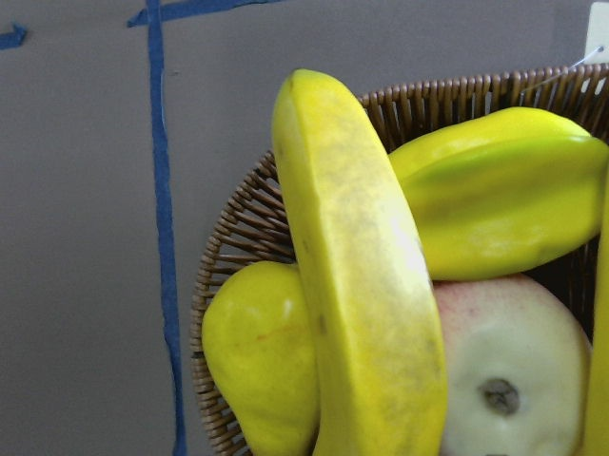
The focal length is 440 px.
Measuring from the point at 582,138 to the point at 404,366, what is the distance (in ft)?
0.344

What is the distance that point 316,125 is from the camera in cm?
15.6

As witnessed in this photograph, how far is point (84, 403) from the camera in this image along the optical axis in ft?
0.865

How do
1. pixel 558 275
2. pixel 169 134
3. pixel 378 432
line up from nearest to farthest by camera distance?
pixel 378 432, pixel 558 275, pixel 169 134

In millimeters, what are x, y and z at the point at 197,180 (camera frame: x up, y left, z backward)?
(27, 63, -256)

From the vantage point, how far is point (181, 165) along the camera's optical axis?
25.8 centimetres

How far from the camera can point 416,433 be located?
0.442 ft

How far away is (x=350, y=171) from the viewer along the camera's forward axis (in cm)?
15.0

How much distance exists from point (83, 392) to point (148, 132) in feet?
0.530

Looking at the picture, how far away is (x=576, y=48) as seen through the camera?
0.226 meters

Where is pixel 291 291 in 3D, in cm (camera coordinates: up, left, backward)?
(-2.4, 0.5, -16.5)

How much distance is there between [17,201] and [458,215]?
0.858ft

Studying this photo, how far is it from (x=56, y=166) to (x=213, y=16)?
13.3 centimetres

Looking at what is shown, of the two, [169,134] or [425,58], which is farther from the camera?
[169,134]

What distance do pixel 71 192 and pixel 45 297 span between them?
0.220 feet

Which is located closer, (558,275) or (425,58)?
(558,275)

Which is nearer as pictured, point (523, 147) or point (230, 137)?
point (523, 147)

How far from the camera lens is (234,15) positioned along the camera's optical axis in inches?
10.08

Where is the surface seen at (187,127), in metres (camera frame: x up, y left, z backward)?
(0.058, 0.069, -0.258)

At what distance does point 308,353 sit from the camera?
0.157 meters

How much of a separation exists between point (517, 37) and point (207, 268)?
0.199 m

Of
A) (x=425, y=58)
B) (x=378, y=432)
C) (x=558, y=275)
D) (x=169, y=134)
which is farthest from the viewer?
(x=169, y=134)

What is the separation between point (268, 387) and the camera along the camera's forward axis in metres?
0.162
